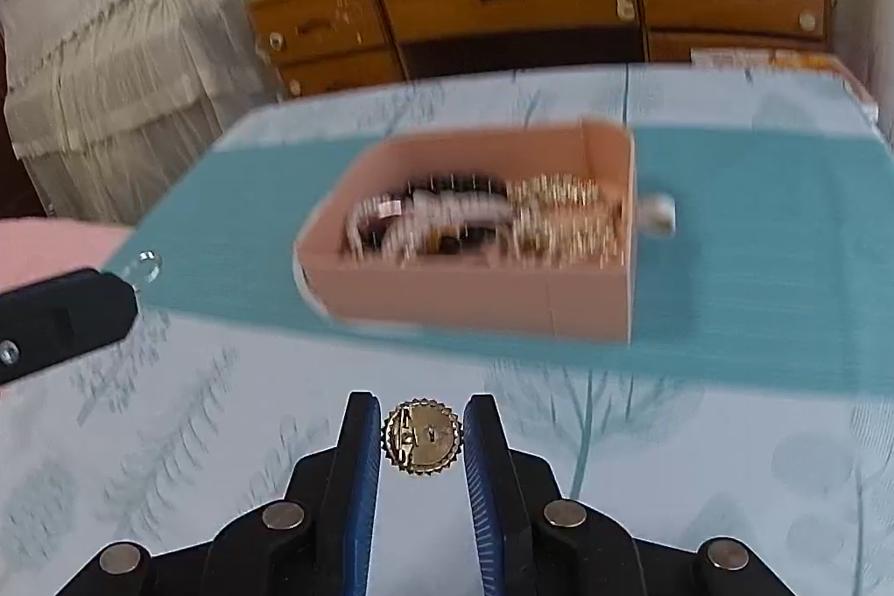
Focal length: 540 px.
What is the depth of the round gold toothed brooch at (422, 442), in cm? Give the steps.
True size ≈ 1.8 cm
Opposite edges: (422, 399), (422, 475)
Size in pixels = 475 - 399 = 76 px
Depth = focal length × true size / size in pixels = 540 × 1.8 / 76 = 12.8 cm
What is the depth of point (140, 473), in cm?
26.3
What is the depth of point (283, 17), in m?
1.183
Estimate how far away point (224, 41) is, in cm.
130.3
